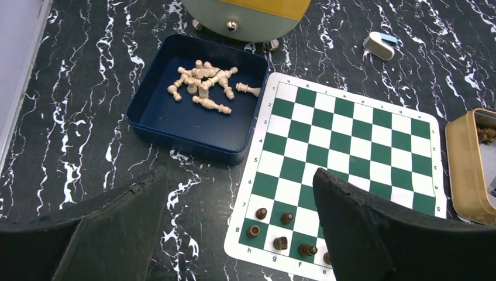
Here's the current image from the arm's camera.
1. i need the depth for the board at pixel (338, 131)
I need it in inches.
17.6 inches
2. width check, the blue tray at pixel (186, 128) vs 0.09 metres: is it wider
yep
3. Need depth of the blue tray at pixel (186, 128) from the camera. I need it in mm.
420 millimetres
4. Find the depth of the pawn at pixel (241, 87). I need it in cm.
44.6 centimetres
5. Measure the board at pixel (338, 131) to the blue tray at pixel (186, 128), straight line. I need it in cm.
26.3 centimetres
